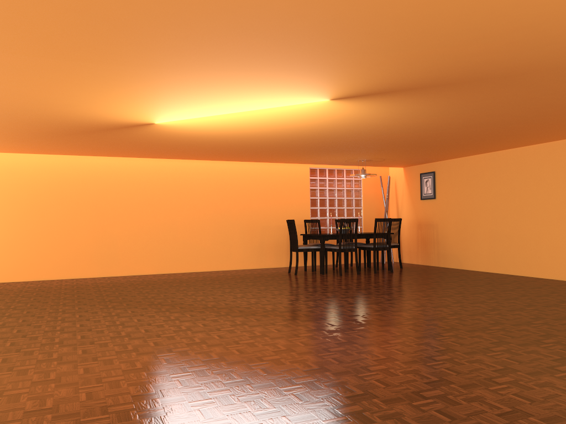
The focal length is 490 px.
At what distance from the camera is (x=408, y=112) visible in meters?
4.32

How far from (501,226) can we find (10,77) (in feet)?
20.1

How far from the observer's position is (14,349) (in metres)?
3.02

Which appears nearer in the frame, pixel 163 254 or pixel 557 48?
pixel 557 48

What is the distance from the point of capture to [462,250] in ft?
24.6

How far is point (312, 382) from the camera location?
2.32 metres

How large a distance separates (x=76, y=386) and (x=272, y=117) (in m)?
2.87

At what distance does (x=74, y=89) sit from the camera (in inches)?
135

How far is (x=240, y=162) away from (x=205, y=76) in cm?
488

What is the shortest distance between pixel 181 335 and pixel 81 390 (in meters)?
1.11

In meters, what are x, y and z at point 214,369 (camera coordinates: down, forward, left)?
(0.82, 2.54, 0.35)

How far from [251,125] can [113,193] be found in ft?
11.0

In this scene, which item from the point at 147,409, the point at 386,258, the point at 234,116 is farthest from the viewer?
the point at 386,258

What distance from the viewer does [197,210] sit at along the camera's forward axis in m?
7.75

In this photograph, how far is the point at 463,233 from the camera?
295 inches

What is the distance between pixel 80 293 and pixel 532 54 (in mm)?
4901

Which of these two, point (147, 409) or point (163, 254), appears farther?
point (163, 254)

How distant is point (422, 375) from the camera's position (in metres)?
2.40

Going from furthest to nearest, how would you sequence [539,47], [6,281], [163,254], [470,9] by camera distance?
[163,254] → [6,281] → [539,47] → [470,9]

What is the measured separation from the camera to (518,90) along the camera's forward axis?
3636 mm

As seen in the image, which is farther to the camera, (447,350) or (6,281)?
(6,281)

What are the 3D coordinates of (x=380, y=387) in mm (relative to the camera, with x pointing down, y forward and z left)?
(800, 2226, -441)

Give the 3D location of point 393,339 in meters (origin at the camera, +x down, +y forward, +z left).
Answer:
(0.82, 3.12, -0.70)
